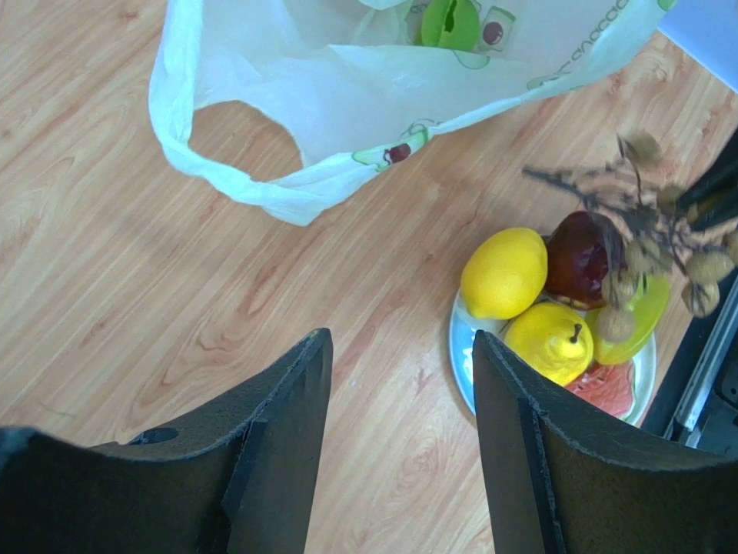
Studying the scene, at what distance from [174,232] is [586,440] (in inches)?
16.35

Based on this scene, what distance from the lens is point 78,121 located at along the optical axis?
444 mm

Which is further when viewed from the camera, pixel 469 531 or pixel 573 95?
pixel 573 95

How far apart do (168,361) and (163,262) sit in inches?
3.22

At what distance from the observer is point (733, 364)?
0.479 meters

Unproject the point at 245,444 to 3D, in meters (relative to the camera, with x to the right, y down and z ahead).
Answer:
(-0.018, 0.024, 0.074)

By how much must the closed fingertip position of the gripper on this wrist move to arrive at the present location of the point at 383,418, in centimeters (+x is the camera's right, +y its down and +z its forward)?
(0.3, 10.0, 27.7)

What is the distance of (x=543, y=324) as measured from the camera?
1.292 ft

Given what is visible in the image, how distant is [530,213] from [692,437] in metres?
0.272

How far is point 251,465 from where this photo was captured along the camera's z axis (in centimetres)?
7.4

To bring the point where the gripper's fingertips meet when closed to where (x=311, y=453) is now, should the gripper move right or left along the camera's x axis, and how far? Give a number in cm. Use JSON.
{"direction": "left", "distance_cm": 2.4}

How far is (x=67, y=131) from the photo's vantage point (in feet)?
1.448

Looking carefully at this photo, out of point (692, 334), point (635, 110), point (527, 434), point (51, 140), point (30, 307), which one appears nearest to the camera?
point (527, 434)

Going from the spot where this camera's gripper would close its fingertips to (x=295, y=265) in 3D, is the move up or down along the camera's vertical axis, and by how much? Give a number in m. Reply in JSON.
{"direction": "up", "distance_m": 0.030}

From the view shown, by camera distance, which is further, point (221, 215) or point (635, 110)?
point (635, 110)

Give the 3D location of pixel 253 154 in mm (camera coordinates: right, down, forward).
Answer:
(-104, -111, 461)

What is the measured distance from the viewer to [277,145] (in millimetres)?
467

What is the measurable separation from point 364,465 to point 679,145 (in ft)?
1.593

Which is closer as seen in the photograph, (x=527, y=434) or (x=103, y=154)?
(x=527, y=434)

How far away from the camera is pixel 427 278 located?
45.9 centimetres

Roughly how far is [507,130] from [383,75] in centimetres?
14.9

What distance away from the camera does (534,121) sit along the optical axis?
1.690ft

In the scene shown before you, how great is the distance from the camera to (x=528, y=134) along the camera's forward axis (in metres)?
0.511

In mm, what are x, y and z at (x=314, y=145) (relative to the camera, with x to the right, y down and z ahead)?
(-49, -121, 463)

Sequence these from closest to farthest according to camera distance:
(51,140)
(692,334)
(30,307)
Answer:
1. (30,307)
2. (51,140)
3. (692,334)

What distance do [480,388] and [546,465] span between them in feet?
0.200

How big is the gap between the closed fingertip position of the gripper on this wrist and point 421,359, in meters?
0.300
